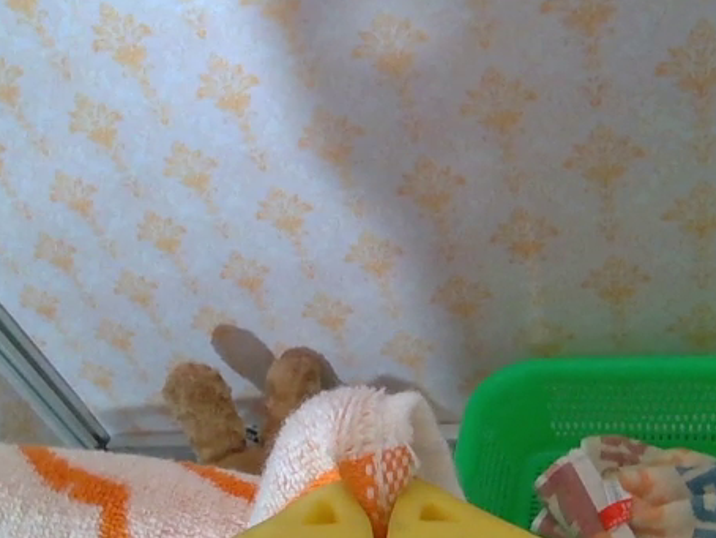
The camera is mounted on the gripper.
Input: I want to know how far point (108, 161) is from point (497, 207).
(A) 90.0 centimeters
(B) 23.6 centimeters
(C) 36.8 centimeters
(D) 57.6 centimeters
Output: C
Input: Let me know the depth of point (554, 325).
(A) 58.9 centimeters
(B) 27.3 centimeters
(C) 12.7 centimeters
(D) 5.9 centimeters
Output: A
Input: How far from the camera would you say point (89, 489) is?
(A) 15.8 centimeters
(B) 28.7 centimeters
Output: A
